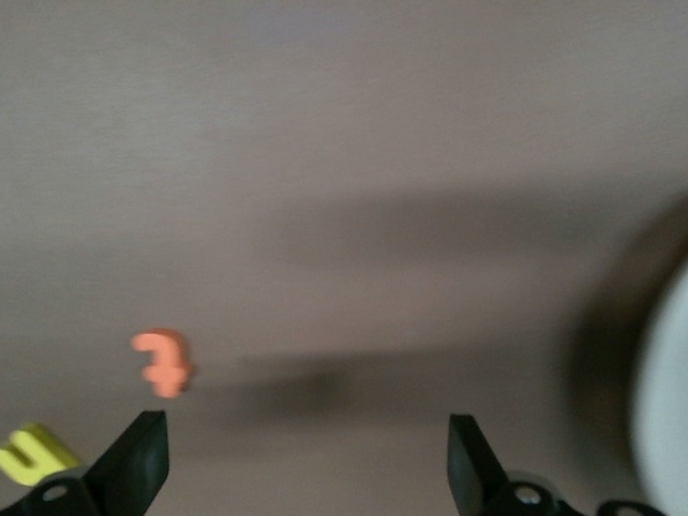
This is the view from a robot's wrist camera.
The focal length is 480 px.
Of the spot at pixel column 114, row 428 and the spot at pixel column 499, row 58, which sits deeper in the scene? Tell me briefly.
The spot at pixel column 114, row 428 is farther.
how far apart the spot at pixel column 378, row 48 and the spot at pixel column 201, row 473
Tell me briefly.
Best guess: 21 cm.
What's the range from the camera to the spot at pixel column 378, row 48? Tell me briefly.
19 cm, roughly.
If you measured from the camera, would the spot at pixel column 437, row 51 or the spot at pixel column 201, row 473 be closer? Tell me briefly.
The spot at pixel column 437, row 51 sits closer.
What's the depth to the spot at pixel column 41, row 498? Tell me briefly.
Estimated at 10 cm.
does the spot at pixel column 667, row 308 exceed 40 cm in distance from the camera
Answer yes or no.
no
